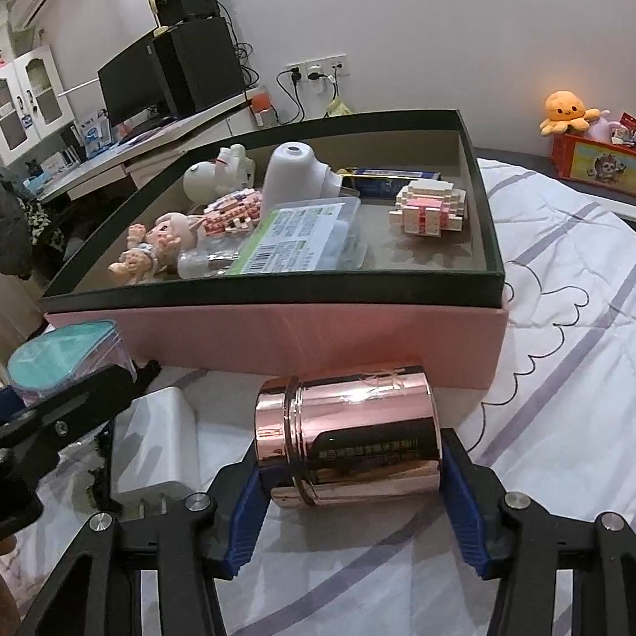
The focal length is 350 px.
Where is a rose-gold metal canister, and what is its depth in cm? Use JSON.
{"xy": [334, 436], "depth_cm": 8.8}
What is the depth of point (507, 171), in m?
0.25
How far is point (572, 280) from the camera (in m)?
0.16
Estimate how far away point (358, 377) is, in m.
0.10
